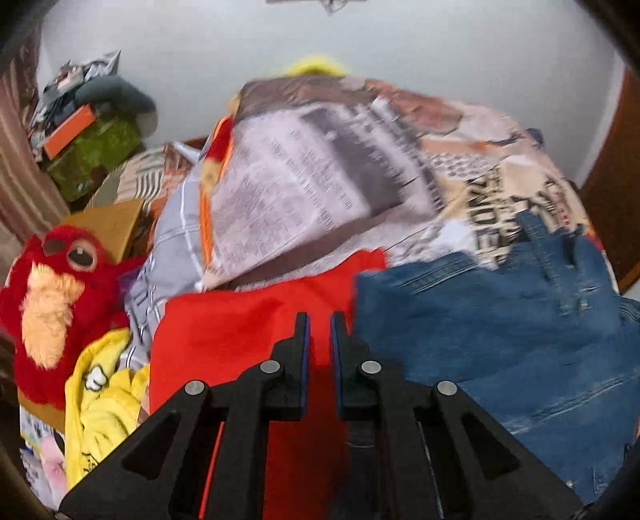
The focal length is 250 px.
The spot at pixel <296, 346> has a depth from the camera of 0.091 m.
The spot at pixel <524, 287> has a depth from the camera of 0.164 m.
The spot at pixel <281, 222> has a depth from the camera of 0.255 m.
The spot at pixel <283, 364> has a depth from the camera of 0.082 m.
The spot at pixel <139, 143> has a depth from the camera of 1.005 m.
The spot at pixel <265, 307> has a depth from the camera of 0.199 m.
